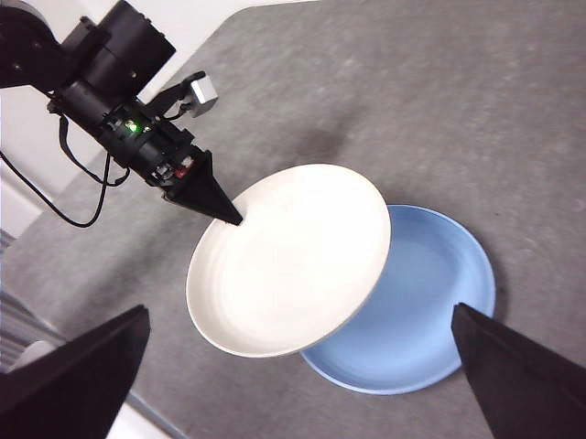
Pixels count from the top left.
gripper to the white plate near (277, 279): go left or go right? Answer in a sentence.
With respect to the fingers, the white plate near (277, 279) is located on the left.

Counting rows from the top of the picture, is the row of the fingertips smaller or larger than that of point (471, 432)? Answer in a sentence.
The row number is smaller for the fingertips.

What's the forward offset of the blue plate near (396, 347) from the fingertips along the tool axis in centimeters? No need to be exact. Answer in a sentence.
Looking down the gripper's axis, the fingertips are behind the blue plate near (396, 347) by 21 cm.

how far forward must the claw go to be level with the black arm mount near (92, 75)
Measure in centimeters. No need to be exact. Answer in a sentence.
The axial distance from the jaws to the black arm mount is 27 cm.

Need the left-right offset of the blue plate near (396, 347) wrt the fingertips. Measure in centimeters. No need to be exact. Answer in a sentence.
Measured sideways from the fingers, the position of the blue plate near (396, 347) is 9 cm right.

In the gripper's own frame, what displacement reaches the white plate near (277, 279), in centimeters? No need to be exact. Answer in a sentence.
Measured from the fingertips in the tool frame, the white plate near (277, 279) lies 2 cm left, 12 cm down and 23 cm forward.

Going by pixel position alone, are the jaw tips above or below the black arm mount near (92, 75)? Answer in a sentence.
The jaw tips appear below the black arm mount near (92, 75) in the photo.

